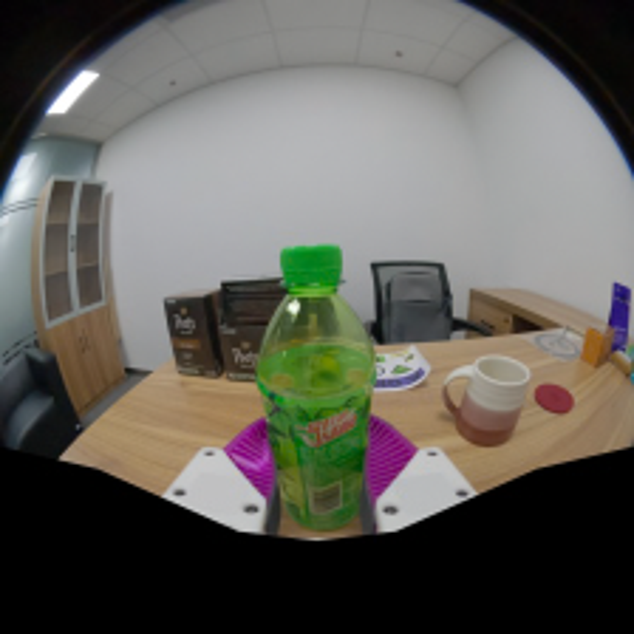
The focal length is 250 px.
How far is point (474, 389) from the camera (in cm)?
21.2
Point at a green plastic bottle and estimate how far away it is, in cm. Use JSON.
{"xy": [315, 397], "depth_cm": 9.0}
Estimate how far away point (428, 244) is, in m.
1.538
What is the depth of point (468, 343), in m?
0.478
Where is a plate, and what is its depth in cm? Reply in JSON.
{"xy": [394, 369], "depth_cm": 40.0}
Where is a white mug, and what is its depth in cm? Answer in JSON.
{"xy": [488, 392], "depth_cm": 19.2}
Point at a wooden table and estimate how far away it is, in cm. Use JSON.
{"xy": [185, 425], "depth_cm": 26.9}
